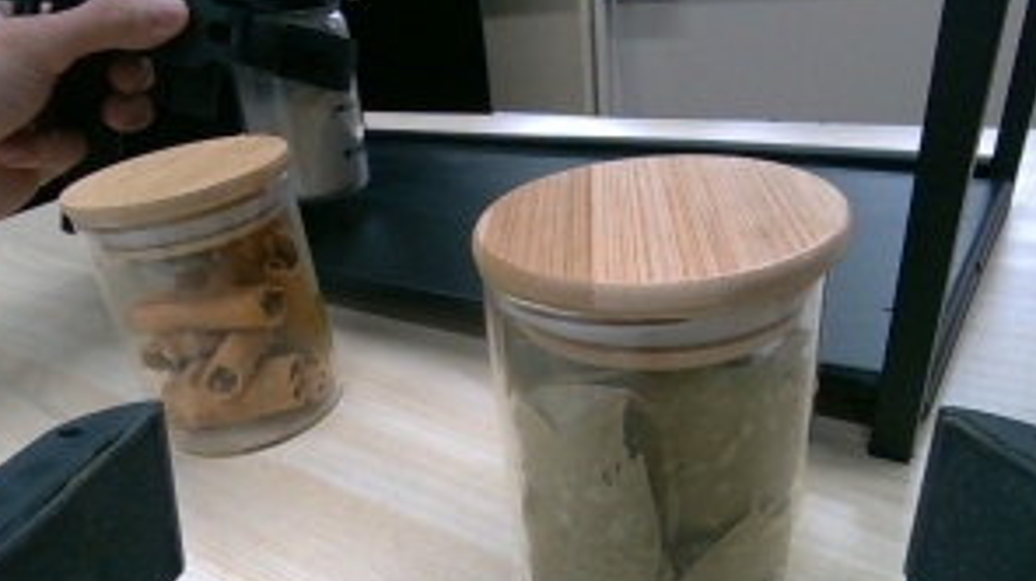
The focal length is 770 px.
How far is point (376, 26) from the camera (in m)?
1.258
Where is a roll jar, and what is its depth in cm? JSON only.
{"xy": [208, 299], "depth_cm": 21.7}
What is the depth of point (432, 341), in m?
0.305
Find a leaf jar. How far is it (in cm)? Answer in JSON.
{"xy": [663, 404], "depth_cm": 13.3}
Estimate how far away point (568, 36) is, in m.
1.799
